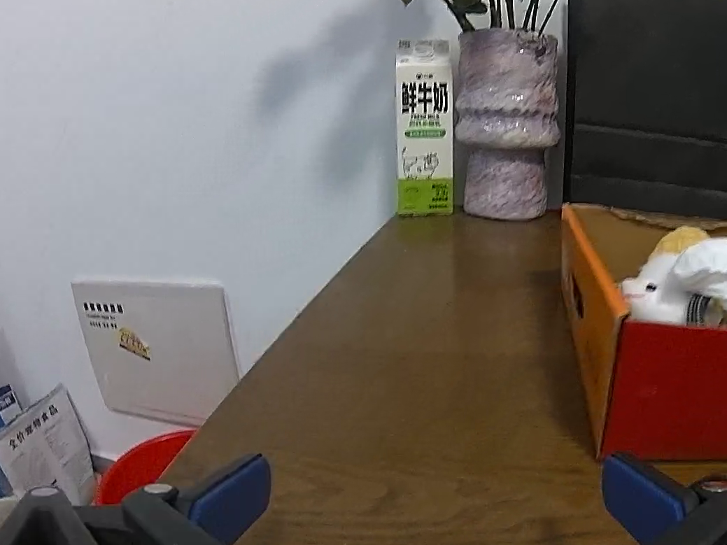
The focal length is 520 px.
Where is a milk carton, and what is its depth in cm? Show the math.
Pixel: (426, 129)
Endpoints: (397, 128), (453, 128)
Span in pixels = 453 - 397 = 56 px
Actual span ≈ 7.1 cm
Distance = focal length × actual span / span in pixels = 520 × 7.1 / 56 = 65.9 cm
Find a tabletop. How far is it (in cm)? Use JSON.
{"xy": [414, 364], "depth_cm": 31.5}
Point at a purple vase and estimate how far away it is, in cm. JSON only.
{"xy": [506, 129], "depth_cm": 58.9}
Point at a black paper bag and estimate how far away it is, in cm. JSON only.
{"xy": [666, 105], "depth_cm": 55.4}
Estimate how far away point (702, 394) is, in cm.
20.1
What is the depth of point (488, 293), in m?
0.42
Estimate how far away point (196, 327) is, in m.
0.93
